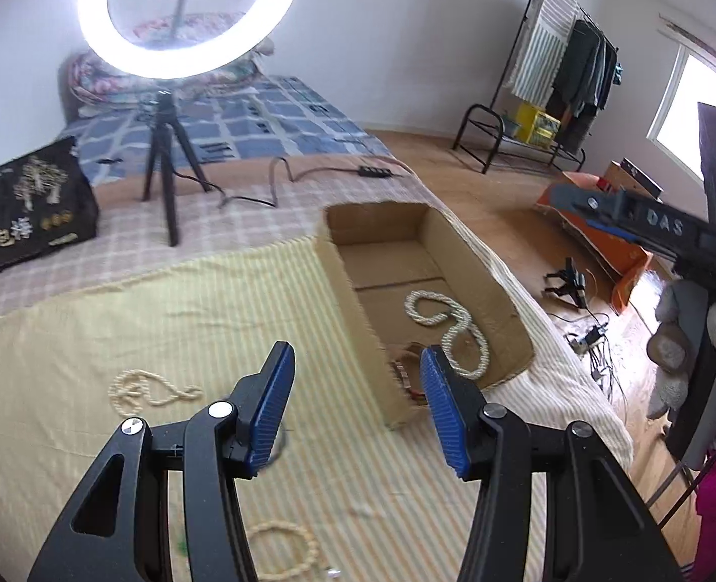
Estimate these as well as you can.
which one closer to camera, pixel (x=408, y=314) or pixel (x=395, y=40)?
=> Pixel (x=408, y=314).
which one closer to camera, pixel (x=321, y=527) or pixel (x=187, y=209)?
=> Pixel (x=321, y=527).
which one closer to camera, pixel (x=194, y=352) or pixel (x=294, y=120)?
=> Pixel (x=194, y=352).
Where along the depth axis is pixel (x=113, y=424), counting from the camera (centimeters)? Round it. Write numbers in words.
=> Nineteen centimetres.
